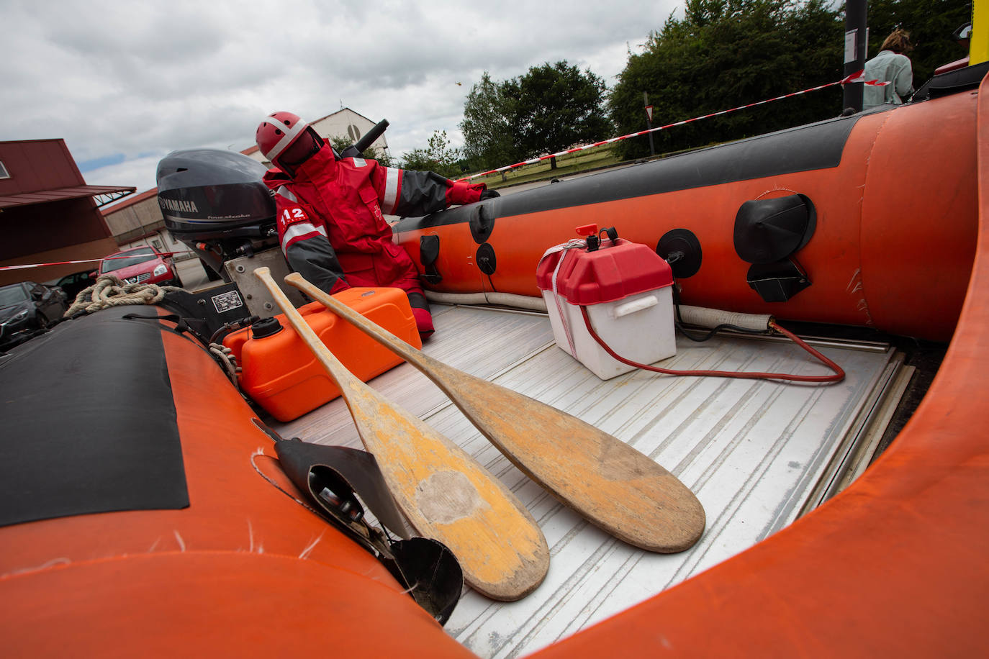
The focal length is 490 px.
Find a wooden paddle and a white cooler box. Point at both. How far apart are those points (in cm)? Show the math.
Wooden paddle: pixel (558, 450), depth ≈ 96.2 cm
White cooler box: pixel (610, 303), depth ≈ 114.1 cm
Offset in the image plane ≈ 32.9 cm
Depth offset = 114.1 - 96.2 = 17.9 cm
Distance = sqrt(offset in the image plane^2 + depth offset^2) = sqrt(32.9^2 + 17.9^2) = 37.5 cm
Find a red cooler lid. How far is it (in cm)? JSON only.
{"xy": [604, 273], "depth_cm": 111.4}
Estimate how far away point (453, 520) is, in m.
0.866
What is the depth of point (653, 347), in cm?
123.3
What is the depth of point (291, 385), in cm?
137.9
